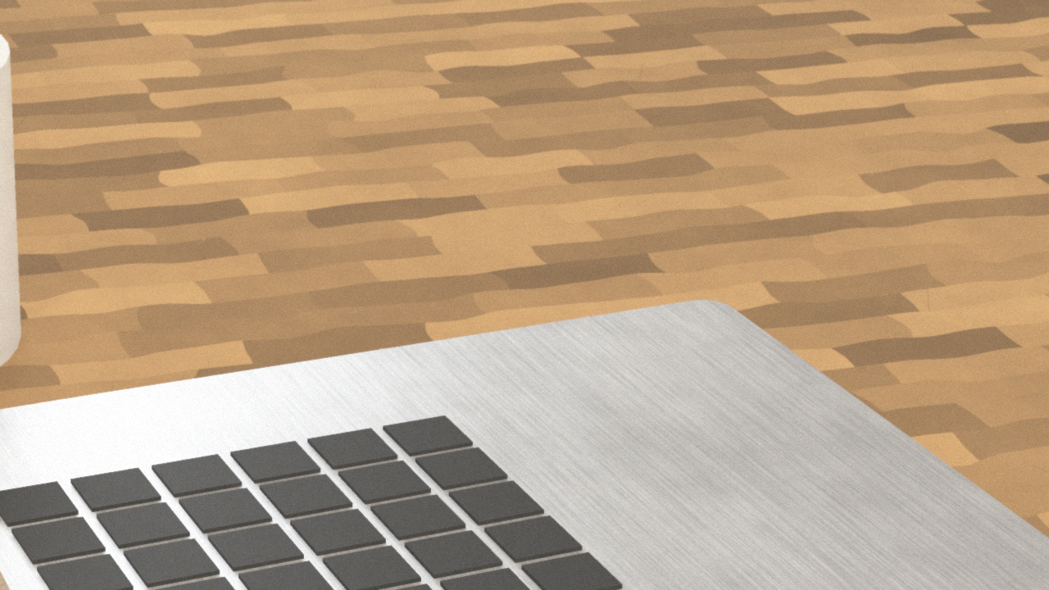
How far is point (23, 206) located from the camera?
84.0cm

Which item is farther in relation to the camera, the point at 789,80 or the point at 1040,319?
the point at 789,80

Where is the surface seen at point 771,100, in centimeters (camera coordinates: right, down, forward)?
(8.2, -6.4, 95.3)

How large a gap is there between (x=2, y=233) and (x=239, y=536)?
0.141m

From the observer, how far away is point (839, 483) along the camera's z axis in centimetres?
65.6

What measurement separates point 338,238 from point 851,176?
0.549 ft

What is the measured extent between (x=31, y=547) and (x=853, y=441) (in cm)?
19.5

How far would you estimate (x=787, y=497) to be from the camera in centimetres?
64.9

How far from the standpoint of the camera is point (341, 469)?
655 millimetres

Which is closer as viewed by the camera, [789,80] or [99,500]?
[99,500]

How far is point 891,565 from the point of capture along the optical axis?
62.0 centimetres

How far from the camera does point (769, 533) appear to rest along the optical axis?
63.2 cm

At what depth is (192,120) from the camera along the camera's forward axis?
916 mm

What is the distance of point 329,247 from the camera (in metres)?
0.817

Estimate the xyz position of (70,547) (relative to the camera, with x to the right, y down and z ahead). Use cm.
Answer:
(-9.7, 5.4, 61.4)

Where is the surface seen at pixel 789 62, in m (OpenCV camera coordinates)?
(0.091, -0.080, 0.992)

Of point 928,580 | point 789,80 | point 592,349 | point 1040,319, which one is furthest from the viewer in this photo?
point 789,80

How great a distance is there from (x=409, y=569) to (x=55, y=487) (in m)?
0.088

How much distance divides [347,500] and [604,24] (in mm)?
420

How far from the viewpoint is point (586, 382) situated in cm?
70.5

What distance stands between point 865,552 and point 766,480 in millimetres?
39

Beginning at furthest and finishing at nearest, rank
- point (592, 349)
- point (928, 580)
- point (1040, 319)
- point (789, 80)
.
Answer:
point (789, 80), point (1040, 319), point (592, 349), point (928, 580)
